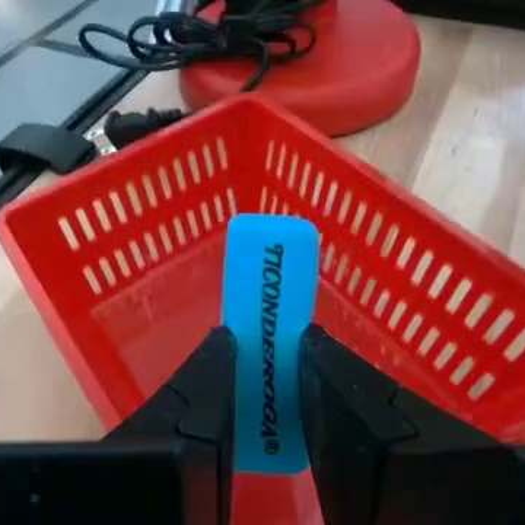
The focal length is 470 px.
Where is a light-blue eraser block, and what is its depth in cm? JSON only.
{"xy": [271, 241], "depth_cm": 9.5}
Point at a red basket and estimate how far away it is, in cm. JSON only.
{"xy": [430, 305], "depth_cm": 15.7}
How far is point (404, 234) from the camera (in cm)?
15.6
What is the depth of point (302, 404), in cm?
9.3
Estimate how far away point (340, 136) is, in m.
0.262
